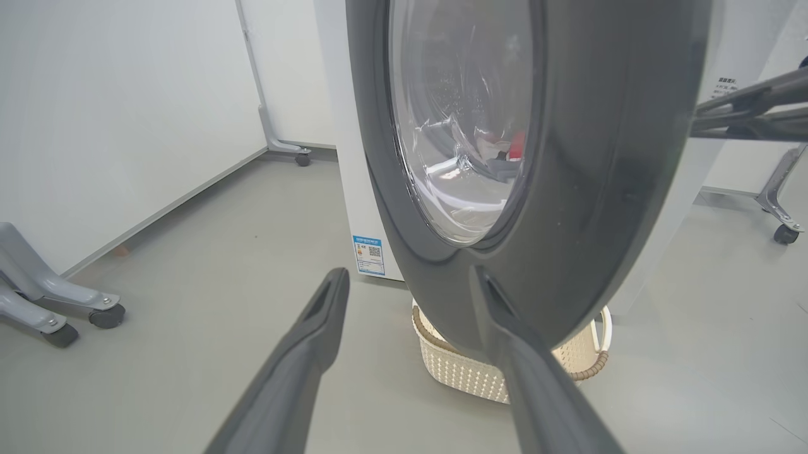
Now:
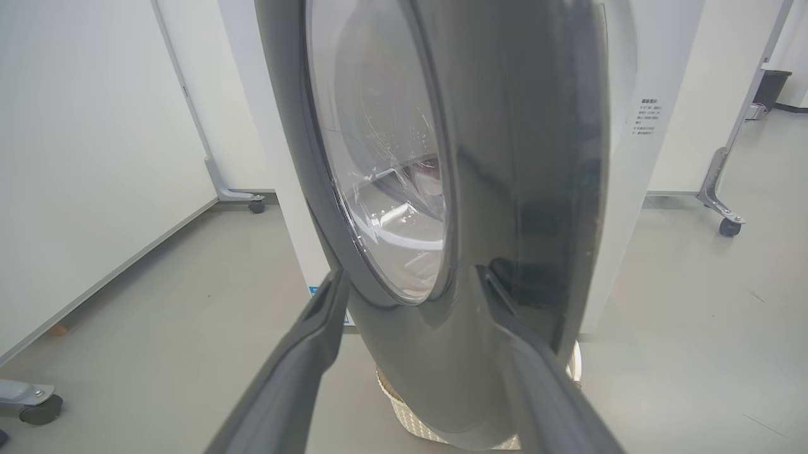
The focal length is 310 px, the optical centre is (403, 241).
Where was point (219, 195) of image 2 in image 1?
[269, 145]
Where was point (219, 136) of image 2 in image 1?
[274, 86]
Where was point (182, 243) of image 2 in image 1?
[232, 186]
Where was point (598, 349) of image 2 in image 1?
[628, 332]
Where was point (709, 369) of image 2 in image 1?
[737, 368]
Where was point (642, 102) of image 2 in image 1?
[719, 81]
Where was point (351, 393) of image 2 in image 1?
[381, 337]
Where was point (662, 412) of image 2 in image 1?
[681, 399]
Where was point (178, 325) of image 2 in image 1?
[228, 258]
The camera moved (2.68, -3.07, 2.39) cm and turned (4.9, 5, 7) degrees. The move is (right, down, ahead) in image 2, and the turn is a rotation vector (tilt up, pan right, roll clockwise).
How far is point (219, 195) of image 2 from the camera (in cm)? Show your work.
Match in image 1: (269, 145)
Lens distortion: small
Corrected for the turn = (269, 145) rotated by (-4.9, -5, -7) degrees = (229, 189)
Shift in x = 229 − 219 = 10 px
Pixels from centre = 229 − 403 = -174 px
Depth = (focal length × move right − pixels from centre × move ahead) ÷ shift = (310 × 2.68 − (-174) × 2.39) ÷ 10 = (830.8 − (-415.86)) ÷ 10 = 1246.66 ÷ 10 = 124.7 cm
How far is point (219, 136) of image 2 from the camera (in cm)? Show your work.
Match in image 1: (274, 86)
Lens distortion: small
Corrected for the turn = (274, 86) rotated by (-4.9, -5, -7) degrees = (230, 130)
Shift in x = 230 − 219 = 11 px
Pixels from centre = 230 − 403 = -173 px
Depth = (focal length × move right − pixels from centre × move ahead) ÷ shift = (310 × 2.68 − (-173) × 2.39) ÷ 11 = (830.8 − (-413.47)) ÷ 11 = 1244.27 ÷ 11 = 113.1 cm
